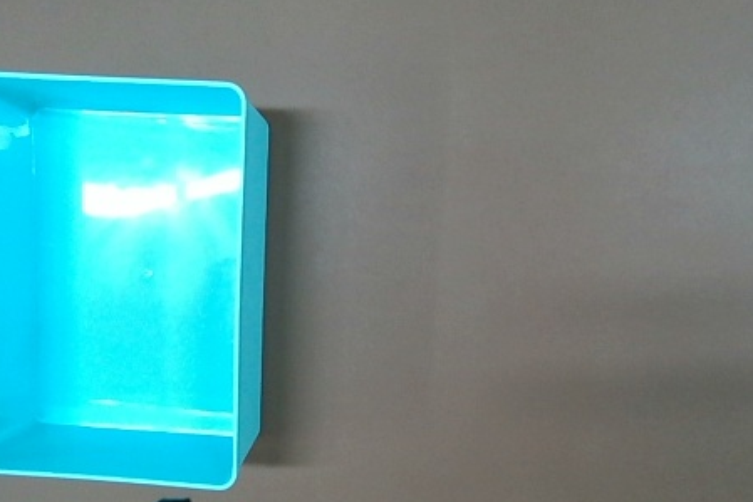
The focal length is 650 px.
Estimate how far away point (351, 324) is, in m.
0.607
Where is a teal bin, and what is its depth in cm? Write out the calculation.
Position in the image: (94, 81)
Edge pixels: (92, 479), (105, 78)
Size in the image = √((105 − 92)² + (479 − 78)²) = 401 px
True size ≈ 32.1 cm
Distance = focal length × true size ÷ size in the image = 650 × 32.1 ÷ 401 = 52.0 cm
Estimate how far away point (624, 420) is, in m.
0.610
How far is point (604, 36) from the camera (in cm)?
57.4
